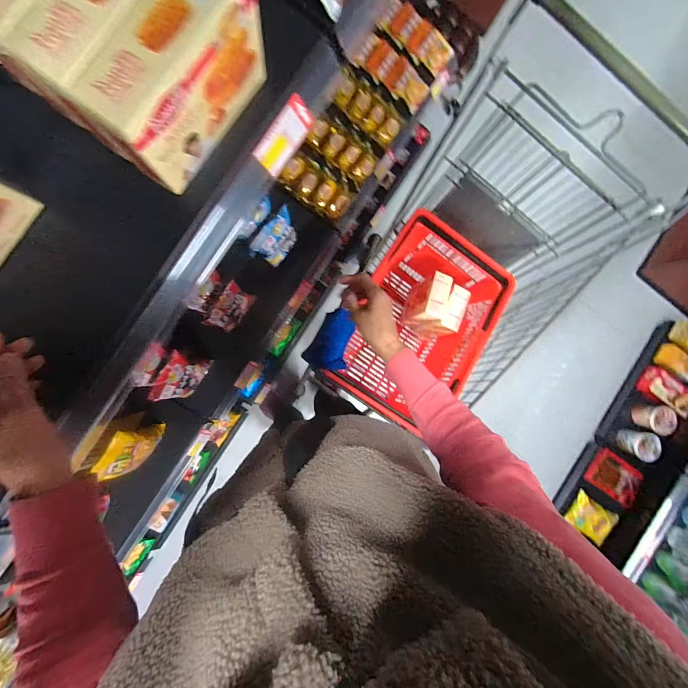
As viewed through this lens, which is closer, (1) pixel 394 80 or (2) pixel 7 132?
(2) pixel 7 132

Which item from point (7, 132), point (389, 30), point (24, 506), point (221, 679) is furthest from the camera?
point (389, 30)

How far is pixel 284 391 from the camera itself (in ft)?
4.177

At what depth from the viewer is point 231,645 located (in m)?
0.188

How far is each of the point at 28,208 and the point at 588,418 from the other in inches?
76.37

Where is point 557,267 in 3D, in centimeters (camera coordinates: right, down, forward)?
(54.9, -19.8, 82.9)

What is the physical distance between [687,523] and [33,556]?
170.5 centimetres

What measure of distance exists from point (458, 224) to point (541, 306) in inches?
11.67

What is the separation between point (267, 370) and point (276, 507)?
1.003 meters

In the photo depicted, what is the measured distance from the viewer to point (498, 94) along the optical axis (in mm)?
628

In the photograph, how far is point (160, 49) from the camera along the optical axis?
0.833 feet

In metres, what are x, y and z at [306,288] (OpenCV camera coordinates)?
(-0.111, -0.165, 0.958)

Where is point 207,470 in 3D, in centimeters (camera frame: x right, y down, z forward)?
(-50.0, 46.3, 118.0)

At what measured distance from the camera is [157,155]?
0.298 m

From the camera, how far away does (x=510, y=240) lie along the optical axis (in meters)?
0.832

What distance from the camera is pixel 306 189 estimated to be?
91.4 cm

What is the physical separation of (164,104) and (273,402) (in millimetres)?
1088

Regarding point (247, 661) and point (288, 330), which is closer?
point (247, 661)

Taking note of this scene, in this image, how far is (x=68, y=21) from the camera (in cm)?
24.5

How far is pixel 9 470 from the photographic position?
285 millimetres

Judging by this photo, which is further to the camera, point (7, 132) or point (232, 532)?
point (7, 132)

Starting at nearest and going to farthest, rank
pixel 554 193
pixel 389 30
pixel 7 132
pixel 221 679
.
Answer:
pixel 221 679
pixel 7 132
pixel 554 193
pixel 389 30

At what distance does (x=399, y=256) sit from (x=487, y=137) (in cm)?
31.8
